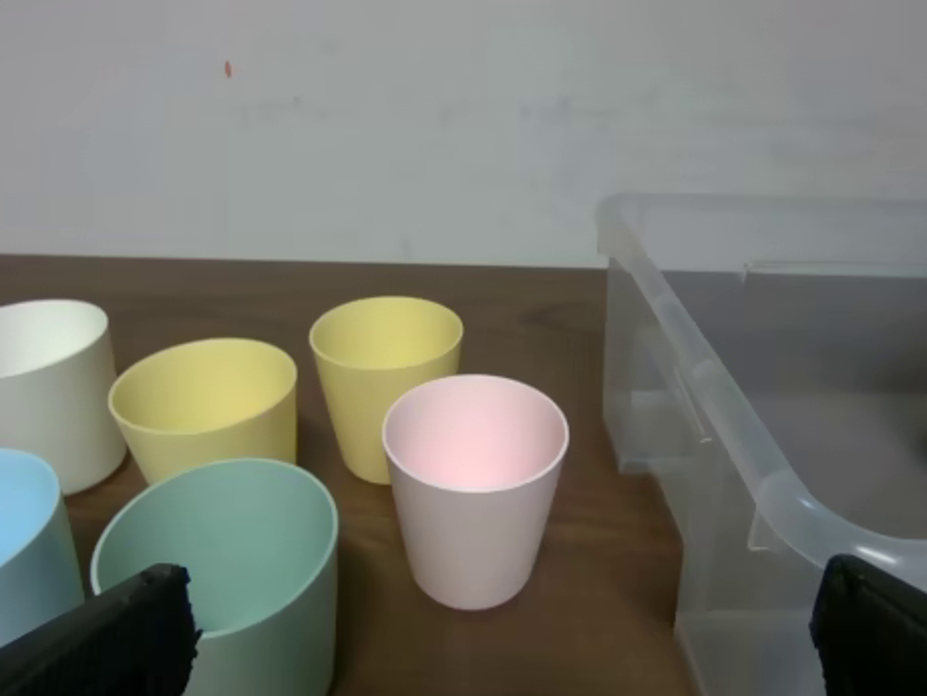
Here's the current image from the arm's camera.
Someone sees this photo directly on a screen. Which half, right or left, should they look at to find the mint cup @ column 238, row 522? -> left
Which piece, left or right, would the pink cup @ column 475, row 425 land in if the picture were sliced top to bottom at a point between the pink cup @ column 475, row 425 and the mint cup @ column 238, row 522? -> right
